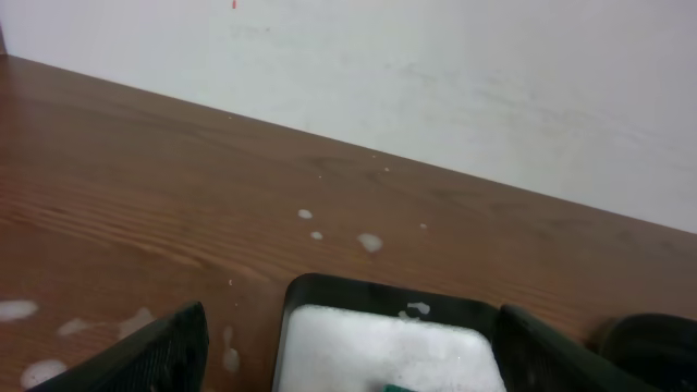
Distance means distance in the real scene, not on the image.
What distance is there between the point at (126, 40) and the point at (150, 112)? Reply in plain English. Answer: It's about 11.7 centimeters.
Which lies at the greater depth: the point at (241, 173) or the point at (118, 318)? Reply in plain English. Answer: The point at (241, 173) is farther.
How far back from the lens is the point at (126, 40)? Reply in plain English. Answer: The depth is 51.1 centimeters.
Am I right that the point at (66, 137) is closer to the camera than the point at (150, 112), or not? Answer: Yep
